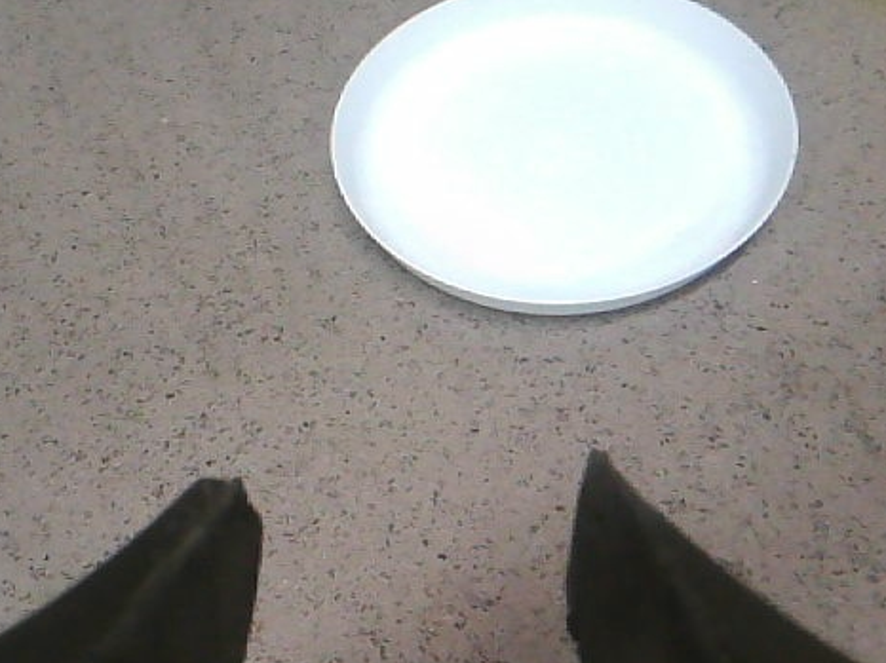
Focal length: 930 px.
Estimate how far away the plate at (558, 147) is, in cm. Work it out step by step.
Real span ≈ 18.3 cm
Opposite edges: (331, 146), (797, 146)
Apparent span = 797 - 331 = 466 px
Distance = focal length * real span / apparent span = 930 * 18.3 / 466 = 36.5 cm
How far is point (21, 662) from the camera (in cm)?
7.6
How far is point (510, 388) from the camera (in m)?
0.332
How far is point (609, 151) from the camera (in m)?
0.387
